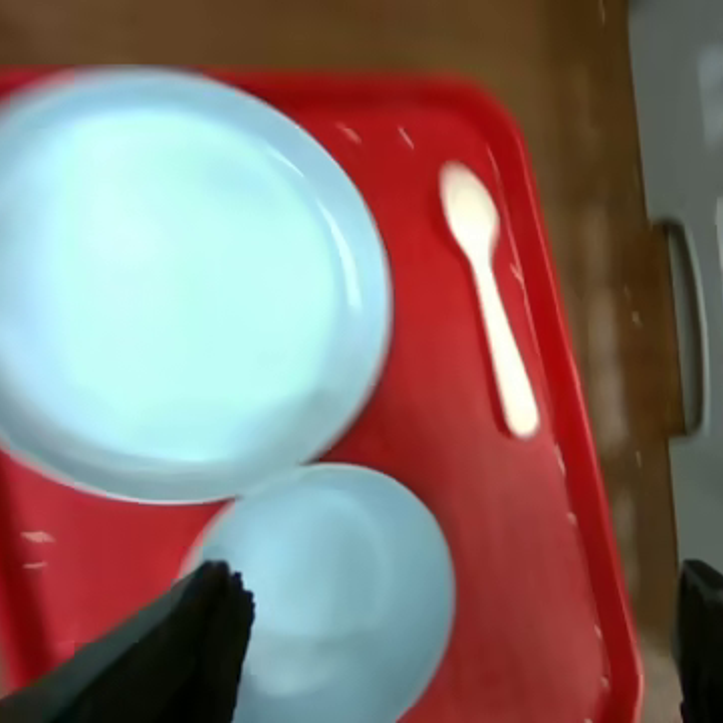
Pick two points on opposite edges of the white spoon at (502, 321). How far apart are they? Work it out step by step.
True size ≈ 16.0 cm
Edges: (456, 162), (535, 430)
Size in pixels = sqrt((535 - 456)^2 + (430 - 162)^2) = 279 px
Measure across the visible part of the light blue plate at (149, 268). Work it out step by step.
True size ≈ 18.4 cm
Edges: (53, 80), (246, 487)
Size in pixels = sqrt((246 - 53)^2 + (487 - 80)^2) = 450 px
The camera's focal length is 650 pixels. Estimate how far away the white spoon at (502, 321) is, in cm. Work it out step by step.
Depth = focal length * true size / size in pixels = 650 * 16.0 / 279 = 37.3 cm
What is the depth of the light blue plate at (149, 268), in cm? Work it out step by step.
Depth = focal length * true size / size in pixels = 650 * 18.4 / 450 = 26.6 cm
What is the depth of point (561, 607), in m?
0.386
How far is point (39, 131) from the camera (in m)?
0.263
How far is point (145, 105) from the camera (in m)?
0.283
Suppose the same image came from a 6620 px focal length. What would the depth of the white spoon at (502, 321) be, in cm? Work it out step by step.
Depth = focal length * true size / size in pixels = 6620 * 16.0 / 279 = 379.6 cm
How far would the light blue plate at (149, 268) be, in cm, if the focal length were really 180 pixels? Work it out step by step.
Depth = focal length * true size / size in pixels = 180 * 18.4 / 450 = 7.4 cm
